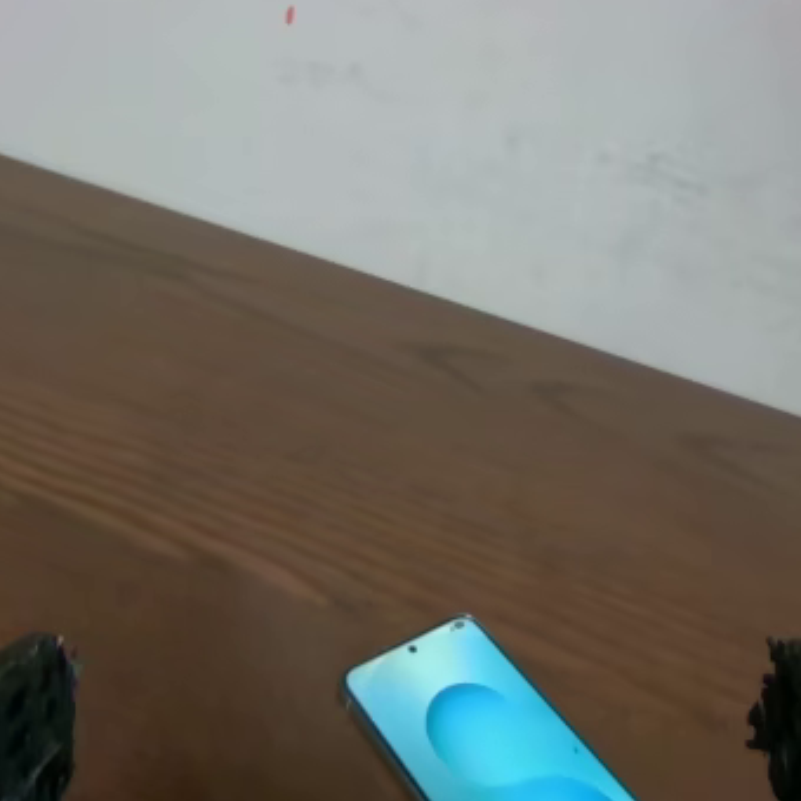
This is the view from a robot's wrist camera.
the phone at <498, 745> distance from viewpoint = 27.5 centimetres
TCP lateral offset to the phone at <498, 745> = 3.0 centimetres right
